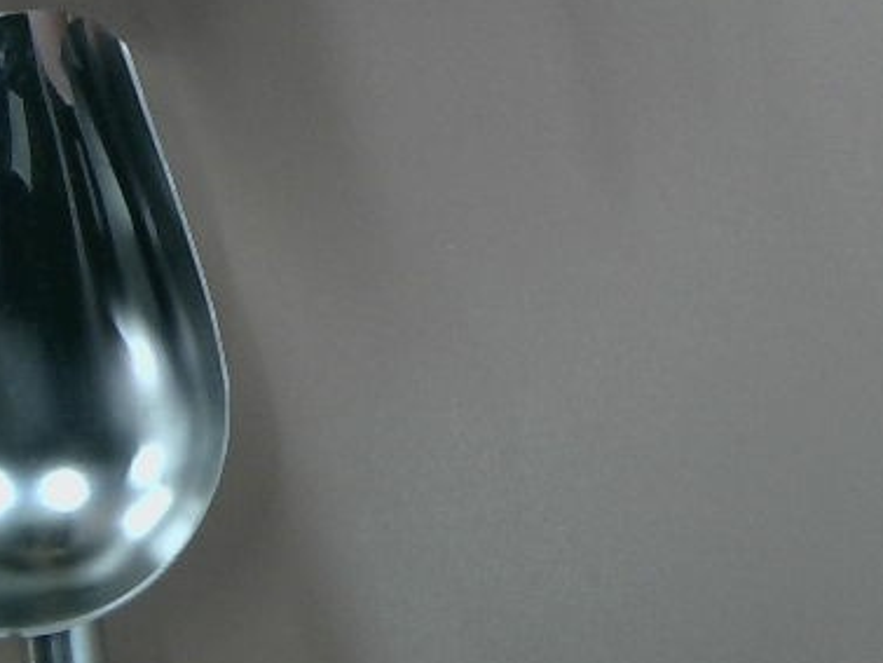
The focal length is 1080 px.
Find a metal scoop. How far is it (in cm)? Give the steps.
Pixel: (17, 390)
Endpoints: (17, 15), (17, 633)
Apparent size = 633 - 15 = 618 px
Actual size ≈ 14.5 cm
Depth = focal length * actual size / apparent size = 1080 * 14.5 / 618 = 25.3 cm
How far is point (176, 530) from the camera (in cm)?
26.0
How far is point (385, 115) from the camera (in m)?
0.283
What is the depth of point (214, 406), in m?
0.263
